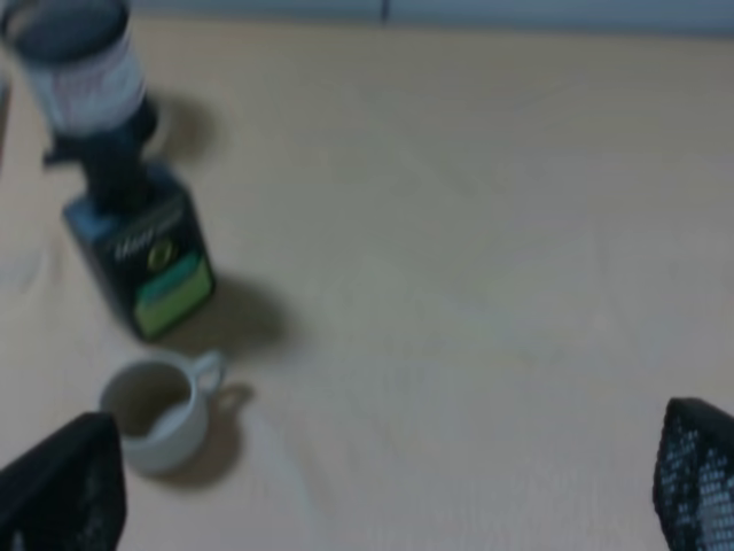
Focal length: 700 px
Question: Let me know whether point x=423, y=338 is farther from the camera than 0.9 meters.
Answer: no

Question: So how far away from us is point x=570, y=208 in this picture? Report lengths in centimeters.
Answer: I'd estimate 51.2 centimeters.

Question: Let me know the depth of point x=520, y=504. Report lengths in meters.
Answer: Approximately 0.383 meters.

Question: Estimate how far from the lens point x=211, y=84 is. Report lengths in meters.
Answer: It's 0.601 meters away.

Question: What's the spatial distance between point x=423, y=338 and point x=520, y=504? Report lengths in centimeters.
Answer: Straight line: 11.6 centimeters.

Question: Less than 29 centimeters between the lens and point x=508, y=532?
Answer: no

